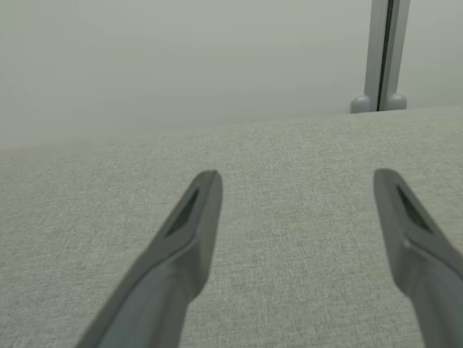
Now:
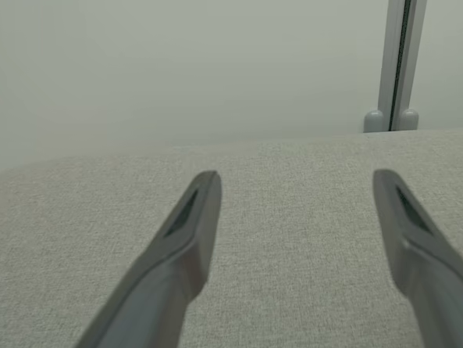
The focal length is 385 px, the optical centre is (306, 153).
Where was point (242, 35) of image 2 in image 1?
[219, 16]
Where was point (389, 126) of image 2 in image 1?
[377, 109]
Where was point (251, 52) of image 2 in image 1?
[228, 35]
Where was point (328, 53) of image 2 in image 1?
[311, 35]
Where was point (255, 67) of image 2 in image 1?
[234, 51]
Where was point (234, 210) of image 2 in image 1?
hidden
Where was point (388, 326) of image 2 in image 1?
[398, 321]
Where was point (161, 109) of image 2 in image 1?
[133, 98]
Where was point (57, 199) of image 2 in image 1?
[6, 190]
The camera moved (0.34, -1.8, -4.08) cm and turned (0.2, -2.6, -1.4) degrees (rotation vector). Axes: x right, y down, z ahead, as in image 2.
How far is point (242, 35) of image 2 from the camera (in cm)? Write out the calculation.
In image 1: (219, 16)
Lens distortion: small
With the camera's turn undone = (219, 16) rotated by (-0.2, 2.6, 1.4) degrees = (241, 17)
Parallax in y = 17 − 35 = -18 px
Pixels from centre = 17 − 153 = -136 px
Depth = (focal length × move down − pixels from centre × move ahead) ÷ parallax = (385 × (-1.8) − (-136) × (-4.08)) ÷ (-18) = (-693 − 554.88) ÷ (-18) = -1247.88 ÷ (-18) = 69.3 cm
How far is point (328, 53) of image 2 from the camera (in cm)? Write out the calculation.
In image 1: (311, 35)
Lens distortion: small
With the camera's turn undone = (311, 35) rotated by (-0.2, 2.6, 1.4) degrees = (331, 37)
Parallax in y = 37 − 53 = -16 px
Pixels from centre = 37 − 153 = -116 px
Depth = (focal length × move down − pixels from centre × move ahead) ÷ parallax = (385 × (-1.8) − (-116) × (-4.08)) ÷ (-16) = (-693 − 473.28) ÷ (-16) = -1166.28 ÷ (-16) = 72.9 cm
